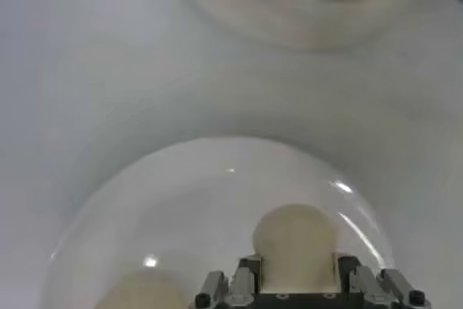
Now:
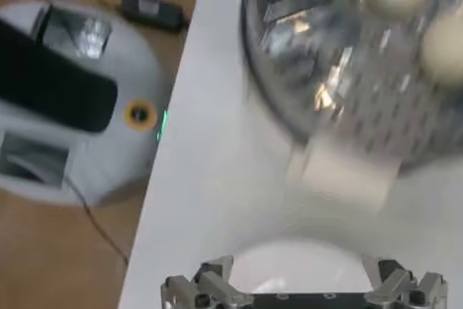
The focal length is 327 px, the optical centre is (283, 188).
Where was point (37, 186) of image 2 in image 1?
out of view
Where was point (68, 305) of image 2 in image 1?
hidden
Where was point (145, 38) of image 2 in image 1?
out of view
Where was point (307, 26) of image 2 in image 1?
out of view
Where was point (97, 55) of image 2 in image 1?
out of view
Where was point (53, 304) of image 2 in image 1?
out of view
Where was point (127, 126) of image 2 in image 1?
hidden
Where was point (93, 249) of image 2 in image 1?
hidden
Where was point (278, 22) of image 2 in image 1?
out of view
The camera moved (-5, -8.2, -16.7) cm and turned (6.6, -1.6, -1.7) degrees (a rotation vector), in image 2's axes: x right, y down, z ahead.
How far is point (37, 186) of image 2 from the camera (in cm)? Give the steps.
In image 1: out of view, so can't triangulate
Depth ≈ 89.6 cm
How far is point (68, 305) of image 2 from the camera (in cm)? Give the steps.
In image 1: hidden, so can't triangulate
Depth ≈ 111.7 cm
